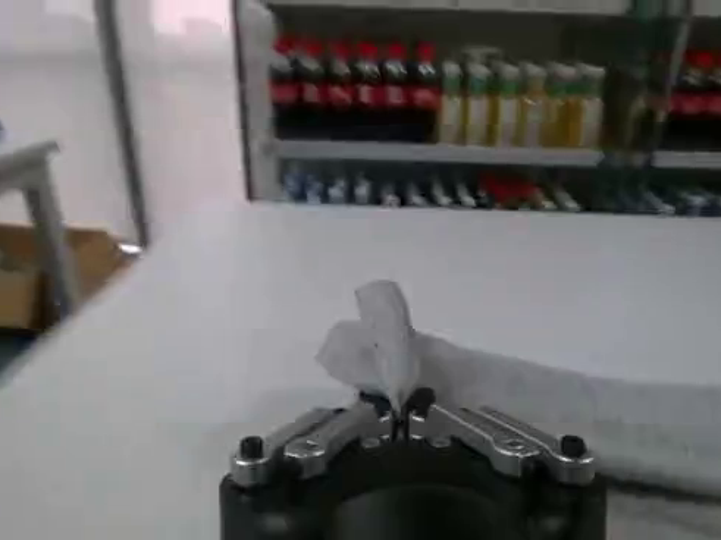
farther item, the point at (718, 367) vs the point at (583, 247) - the point at (583, 247)
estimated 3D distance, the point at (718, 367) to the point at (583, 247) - 0.197 m
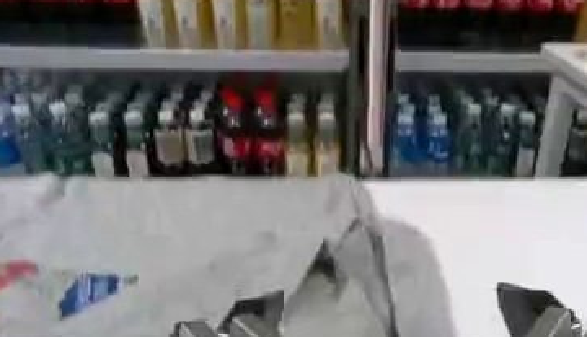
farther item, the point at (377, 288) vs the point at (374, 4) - the point at (374, 4)
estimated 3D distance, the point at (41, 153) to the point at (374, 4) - 0.805 m
